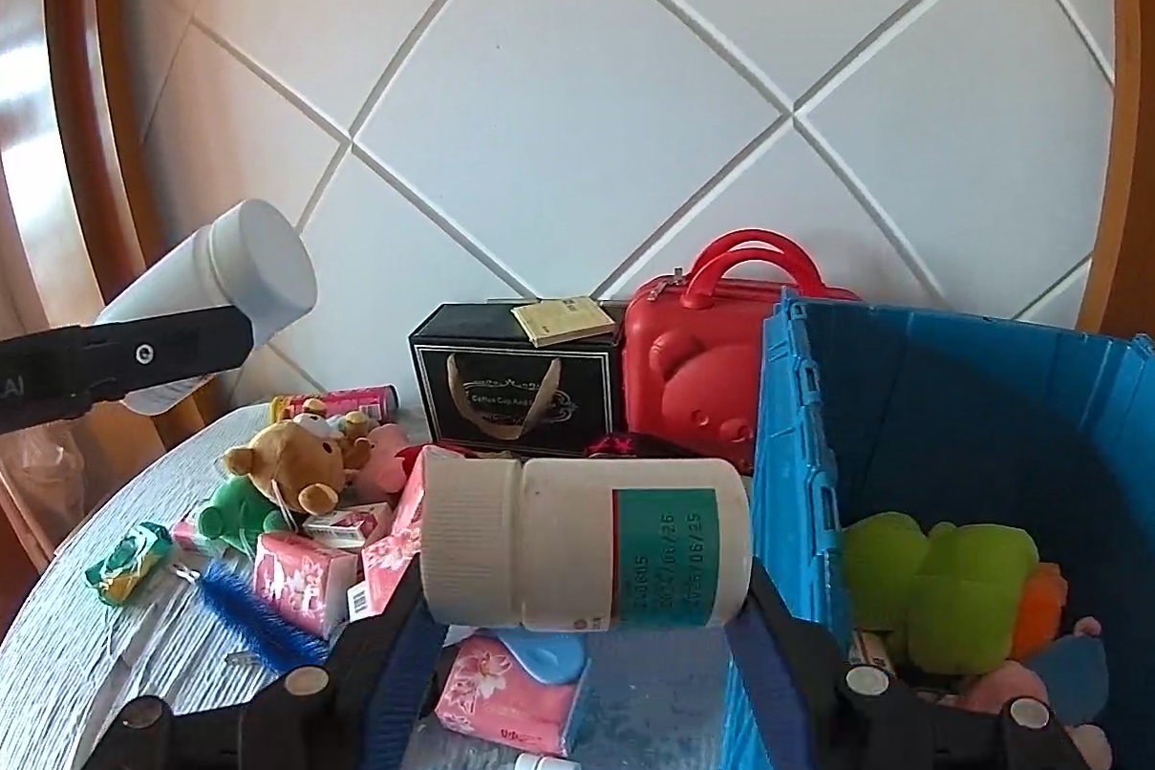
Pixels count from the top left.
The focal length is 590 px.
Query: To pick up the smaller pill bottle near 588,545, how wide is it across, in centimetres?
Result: 3.2 centimetres
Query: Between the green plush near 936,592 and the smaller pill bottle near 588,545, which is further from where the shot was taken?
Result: The green plush is farther.
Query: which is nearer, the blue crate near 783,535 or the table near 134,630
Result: The blue crate, it seems.
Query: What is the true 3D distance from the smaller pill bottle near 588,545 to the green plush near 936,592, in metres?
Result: Approximately 0.431 metres.
